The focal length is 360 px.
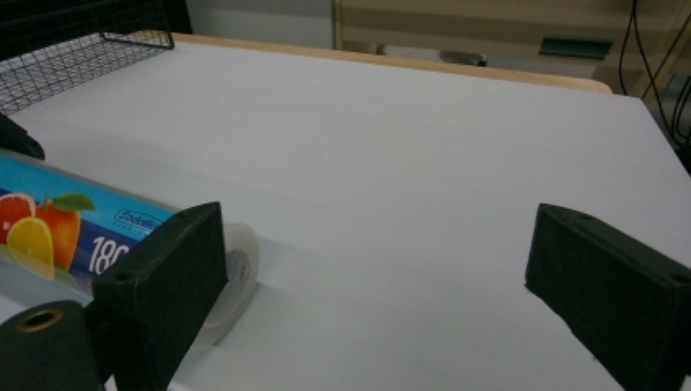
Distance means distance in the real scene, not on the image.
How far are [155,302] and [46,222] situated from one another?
137 millimetres

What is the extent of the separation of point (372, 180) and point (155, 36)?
50.4cm

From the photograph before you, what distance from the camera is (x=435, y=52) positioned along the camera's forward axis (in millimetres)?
1445

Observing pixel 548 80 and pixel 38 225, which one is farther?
pixel 548 80

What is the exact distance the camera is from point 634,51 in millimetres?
1110

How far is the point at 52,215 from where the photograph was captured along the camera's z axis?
15.8 centimetres

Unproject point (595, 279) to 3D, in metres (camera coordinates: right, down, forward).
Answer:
(0.055, 0.019, 0.077)

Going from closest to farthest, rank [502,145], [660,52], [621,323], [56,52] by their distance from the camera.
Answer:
[621,323] → [502,145] → [56,52] → [660,52]

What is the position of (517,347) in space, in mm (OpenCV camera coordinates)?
(79, 70, 162)

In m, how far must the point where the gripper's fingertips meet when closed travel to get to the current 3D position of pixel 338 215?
0.122

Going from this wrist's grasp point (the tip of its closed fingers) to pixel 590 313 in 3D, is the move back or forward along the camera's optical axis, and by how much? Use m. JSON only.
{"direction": "back", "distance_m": 0.033}

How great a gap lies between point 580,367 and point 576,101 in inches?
11.91

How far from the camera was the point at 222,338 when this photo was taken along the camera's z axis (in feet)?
0.550

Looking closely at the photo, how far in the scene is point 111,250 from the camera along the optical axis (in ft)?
0.474

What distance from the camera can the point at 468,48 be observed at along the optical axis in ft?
4.248

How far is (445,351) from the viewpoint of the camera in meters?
0.162

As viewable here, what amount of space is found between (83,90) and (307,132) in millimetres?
286

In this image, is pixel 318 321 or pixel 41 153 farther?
pixel 41 153

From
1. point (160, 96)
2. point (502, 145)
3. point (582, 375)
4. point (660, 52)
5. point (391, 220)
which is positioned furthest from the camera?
point (660, 52)

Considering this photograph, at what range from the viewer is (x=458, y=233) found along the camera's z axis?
219mm

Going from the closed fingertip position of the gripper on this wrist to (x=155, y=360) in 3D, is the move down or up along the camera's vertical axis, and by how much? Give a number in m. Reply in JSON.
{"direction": "down", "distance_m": 0.023}

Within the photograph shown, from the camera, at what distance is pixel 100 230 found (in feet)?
0.491

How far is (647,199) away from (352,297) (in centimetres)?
21.9

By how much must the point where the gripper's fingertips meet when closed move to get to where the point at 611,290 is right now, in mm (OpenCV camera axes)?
(46, 13, -40)

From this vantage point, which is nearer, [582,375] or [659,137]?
[582,375]

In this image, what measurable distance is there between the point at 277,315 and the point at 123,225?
8.2 cm

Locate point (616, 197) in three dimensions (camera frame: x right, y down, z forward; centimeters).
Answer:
(18.9, 0.2, 24.4)
